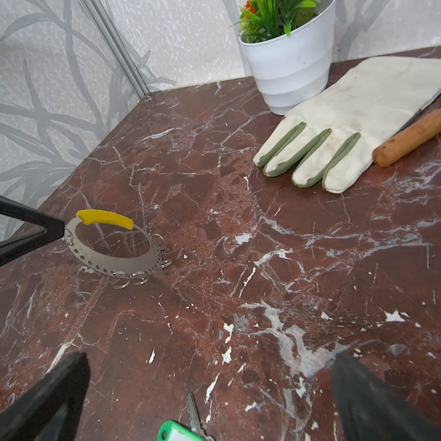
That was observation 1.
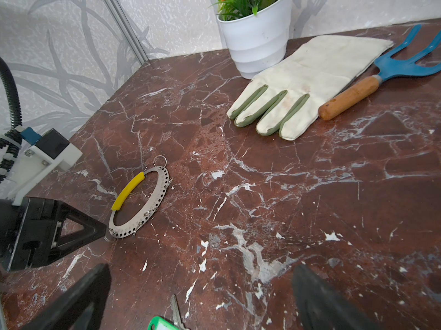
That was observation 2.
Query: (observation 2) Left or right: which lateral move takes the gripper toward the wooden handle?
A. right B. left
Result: A
